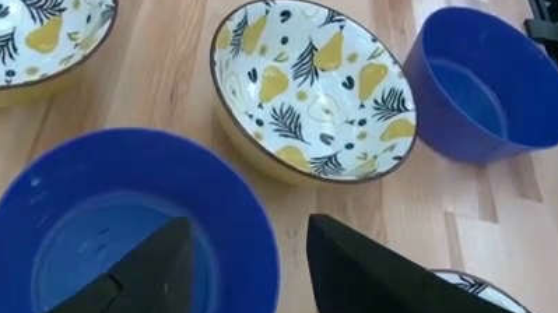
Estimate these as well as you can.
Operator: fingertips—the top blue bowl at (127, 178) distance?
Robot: 13.0 cm
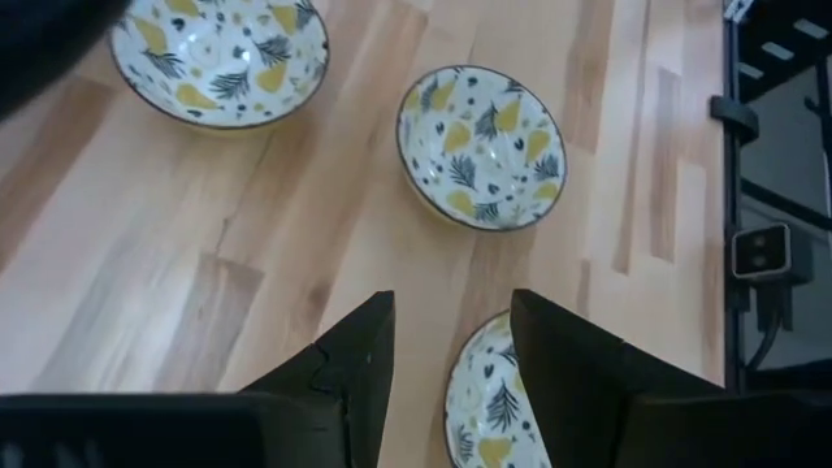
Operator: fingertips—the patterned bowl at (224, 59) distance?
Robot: 27.5 cm
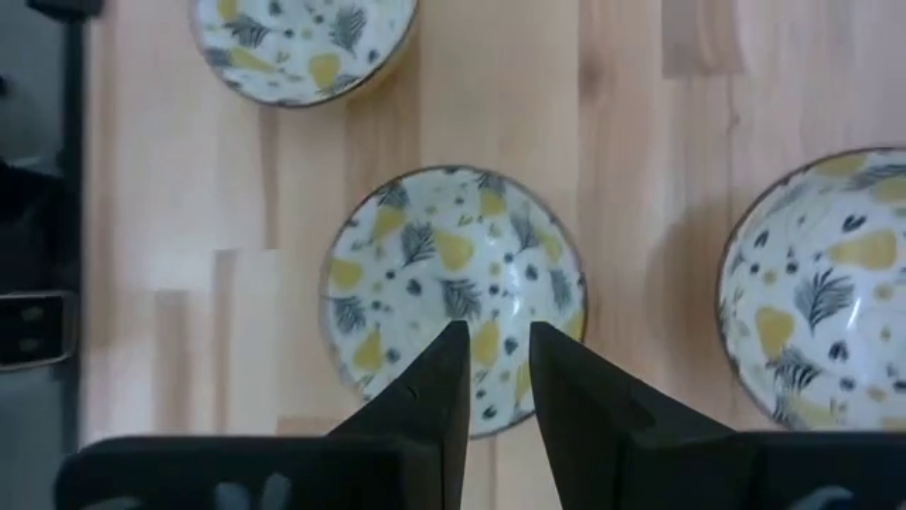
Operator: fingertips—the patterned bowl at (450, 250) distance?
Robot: 14.0 cm
